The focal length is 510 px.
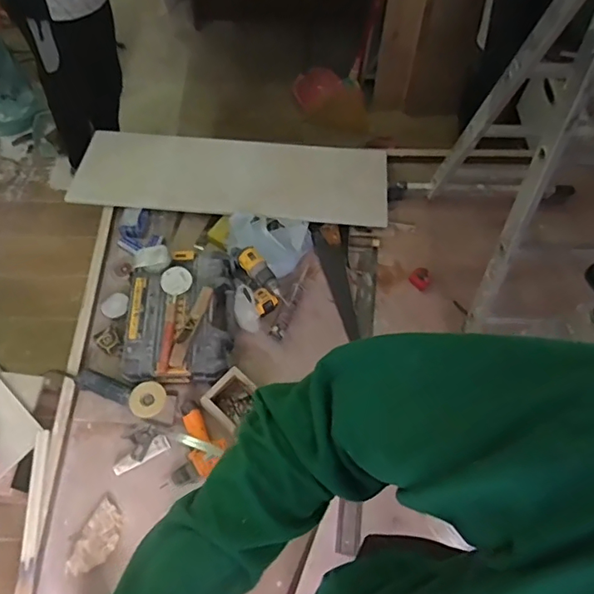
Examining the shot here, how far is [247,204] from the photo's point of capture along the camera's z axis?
177.5 cm

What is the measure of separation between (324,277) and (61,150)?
4.989 feet

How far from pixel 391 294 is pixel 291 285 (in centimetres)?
33.5

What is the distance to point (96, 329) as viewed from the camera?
1.596 m

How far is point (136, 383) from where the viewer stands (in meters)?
1.428

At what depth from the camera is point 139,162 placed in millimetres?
1807

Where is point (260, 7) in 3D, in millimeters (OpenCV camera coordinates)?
(-165, -1292, 2233)

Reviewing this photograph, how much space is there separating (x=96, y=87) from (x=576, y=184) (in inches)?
72.64

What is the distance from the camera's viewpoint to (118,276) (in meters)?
1.690

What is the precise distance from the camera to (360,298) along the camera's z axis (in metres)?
1.683

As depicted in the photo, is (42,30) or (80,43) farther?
(80,43)

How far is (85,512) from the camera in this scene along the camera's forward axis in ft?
4.457

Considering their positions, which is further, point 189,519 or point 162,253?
point 162,253

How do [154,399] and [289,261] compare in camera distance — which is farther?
[289,261]

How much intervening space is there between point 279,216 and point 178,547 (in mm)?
1537

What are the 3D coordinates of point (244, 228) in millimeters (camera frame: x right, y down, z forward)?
(-175, -224, 1646)

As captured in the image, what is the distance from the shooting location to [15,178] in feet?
7.611

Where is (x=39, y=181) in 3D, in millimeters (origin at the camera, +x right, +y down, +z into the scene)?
(-1217, -543, 2310)

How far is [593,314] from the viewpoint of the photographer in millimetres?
922

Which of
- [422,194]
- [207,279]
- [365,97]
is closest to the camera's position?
[207,279]

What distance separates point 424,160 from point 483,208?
0.899 feet

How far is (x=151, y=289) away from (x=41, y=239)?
3.178ft

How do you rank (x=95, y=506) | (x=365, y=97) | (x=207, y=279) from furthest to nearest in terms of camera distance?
(x=365, y=97) > (x=207, y=279) > (x=95, y=506)
